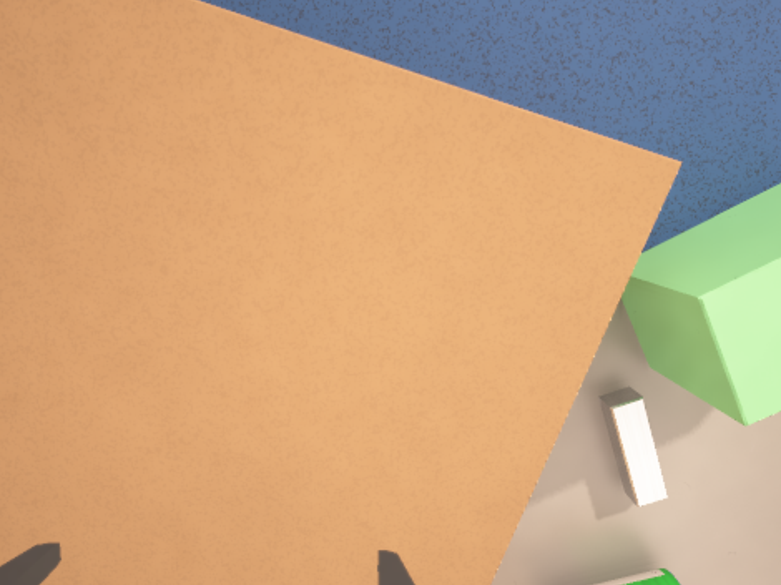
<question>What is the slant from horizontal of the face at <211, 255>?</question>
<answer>0°.</answer>
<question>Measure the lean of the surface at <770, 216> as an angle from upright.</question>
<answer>0°.</answer>
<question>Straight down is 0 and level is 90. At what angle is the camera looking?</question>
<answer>12°.</answer>
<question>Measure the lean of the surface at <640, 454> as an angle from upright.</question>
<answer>90°.</answer>
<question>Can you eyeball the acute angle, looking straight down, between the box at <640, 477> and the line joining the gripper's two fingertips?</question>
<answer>68°.</answer>
